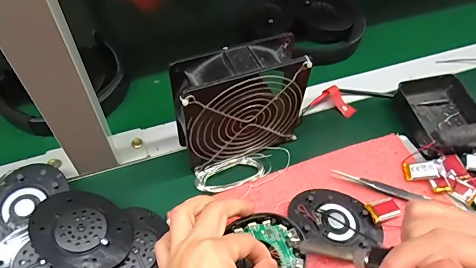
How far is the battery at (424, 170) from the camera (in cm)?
37.3
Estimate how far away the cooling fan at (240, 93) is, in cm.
35.1
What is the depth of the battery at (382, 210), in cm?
34.7
